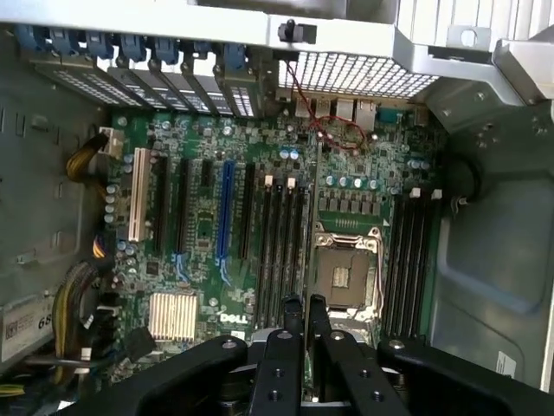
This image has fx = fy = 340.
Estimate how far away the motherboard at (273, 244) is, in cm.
32.5
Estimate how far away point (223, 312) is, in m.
0.33
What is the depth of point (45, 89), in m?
0.24
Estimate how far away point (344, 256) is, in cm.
32.7
